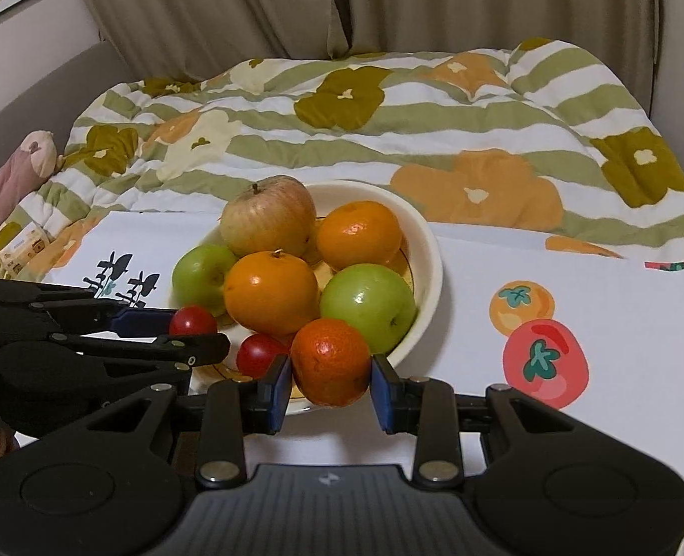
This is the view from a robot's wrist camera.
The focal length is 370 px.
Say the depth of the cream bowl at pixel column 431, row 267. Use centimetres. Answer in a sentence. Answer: Along the camera's viewing axis, the cream bowl at pixel column 431, row 267 is 23.1cm out.
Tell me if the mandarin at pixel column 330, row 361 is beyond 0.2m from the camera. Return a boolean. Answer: false
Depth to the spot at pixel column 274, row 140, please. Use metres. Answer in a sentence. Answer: The z-distance from the camera to the spot at pixel column 274, row 140 is 0.803m.
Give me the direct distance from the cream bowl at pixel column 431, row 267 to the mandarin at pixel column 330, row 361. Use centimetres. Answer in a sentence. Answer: distance from the cream bowl at pixel column 431, row 267 to the mandarin at pixel column 330, row 361 is roughly 12.4cm
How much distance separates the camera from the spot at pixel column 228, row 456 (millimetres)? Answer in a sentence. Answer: The z-distance from the camera to the spot at pixel column 228, row 456 is 62mm.
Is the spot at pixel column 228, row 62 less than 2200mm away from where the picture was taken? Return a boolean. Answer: true
